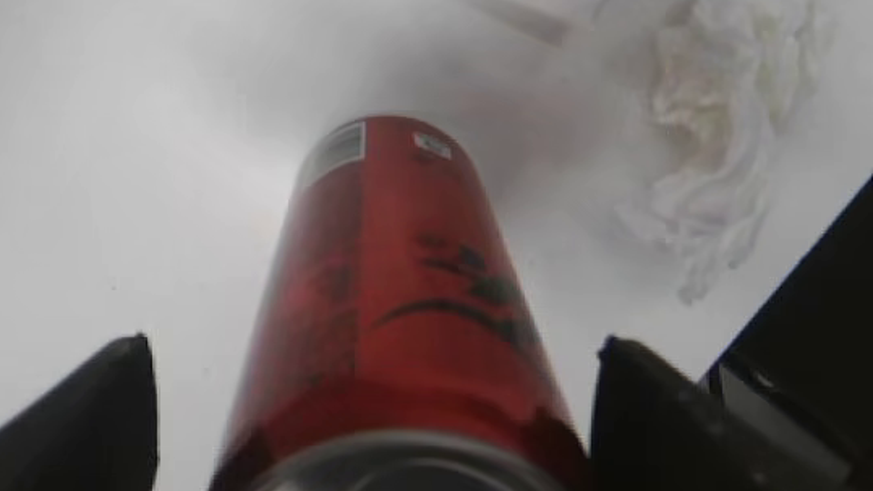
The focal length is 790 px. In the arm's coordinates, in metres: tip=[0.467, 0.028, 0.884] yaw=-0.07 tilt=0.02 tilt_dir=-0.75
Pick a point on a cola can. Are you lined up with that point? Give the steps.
Cola can: at (396, 328)
Where the gripper would land: (374, 405)
Offset right in the image ≈ 0.002 m
Offset up in the image ≈ 0.016 m
Image right, in the arm's axes = (cos(yaw), sin(yaw)) = (cos(-0.07), sin(-0.07)) = (0.998, -0.070)
Image up, in the arm's axes = (-sin(yaw), cos(yaw)) = (0.070, 0.998)
Move = offset right × image right + offset up × image up = 0.002 × (0.998, -0.070) + 0.016 × (0.070, 0.998) = (0.003, 0.016) m
Target = tip + move = (0.467, 0.028) + (0.003, 0.016) = (0.470, 0.044) m
Distance to move = √(0.003² + 0.016²) = 0.016 m
Lined up (within 0.02 m)? 0.016 < 0.02, so yes
